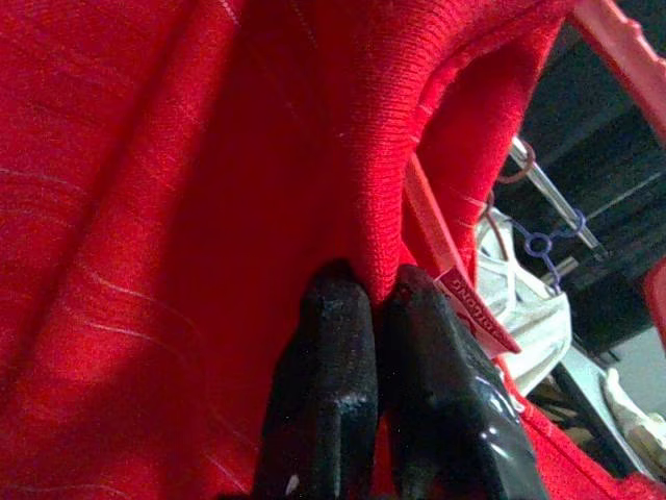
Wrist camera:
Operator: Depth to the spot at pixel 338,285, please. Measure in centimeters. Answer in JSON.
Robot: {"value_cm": 7.4}
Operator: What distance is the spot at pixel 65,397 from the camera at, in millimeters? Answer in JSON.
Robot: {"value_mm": 125}
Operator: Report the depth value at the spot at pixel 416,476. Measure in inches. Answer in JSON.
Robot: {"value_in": 2.4}
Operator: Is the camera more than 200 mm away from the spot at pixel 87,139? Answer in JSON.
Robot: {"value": false}
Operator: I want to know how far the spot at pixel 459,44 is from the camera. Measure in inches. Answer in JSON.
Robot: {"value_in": 3.1}
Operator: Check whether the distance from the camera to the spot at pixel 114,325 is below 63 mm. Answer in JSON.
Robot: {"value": false}
